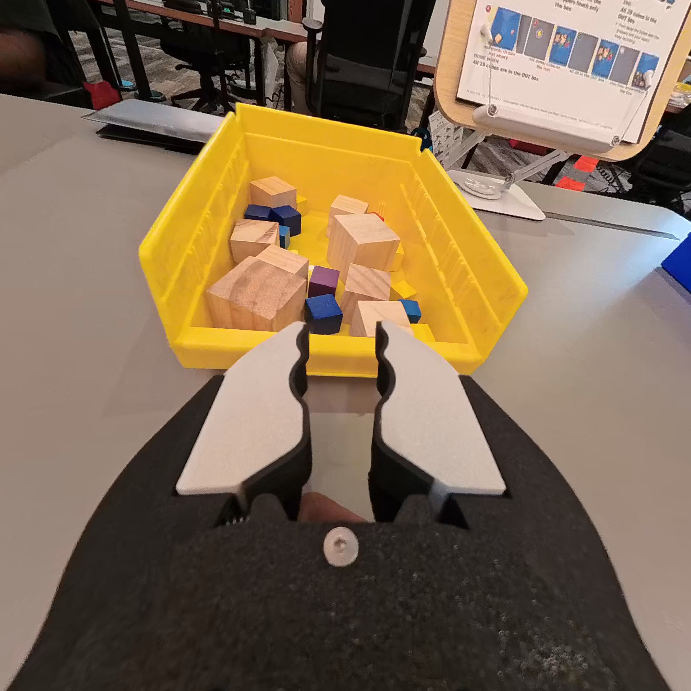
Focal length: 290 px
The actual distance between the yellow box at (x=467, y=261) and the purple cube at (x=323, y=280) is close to 12.0 centimeters.
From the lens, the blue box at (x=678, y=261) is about 45.6 centimeters away.
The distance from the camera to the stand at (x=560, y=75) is 38.3 centimeters.
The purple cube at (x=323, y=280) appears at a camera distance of 26.1 centimeters.
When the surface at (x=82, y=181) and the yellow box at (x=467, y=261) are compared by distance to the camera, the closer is the yellow box at (x=467, y=261).
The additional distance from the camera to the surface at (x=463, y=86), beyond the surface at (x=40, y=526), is 22.9 centimeters.
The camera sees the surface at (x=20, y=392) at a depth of 18.4 centimeters.
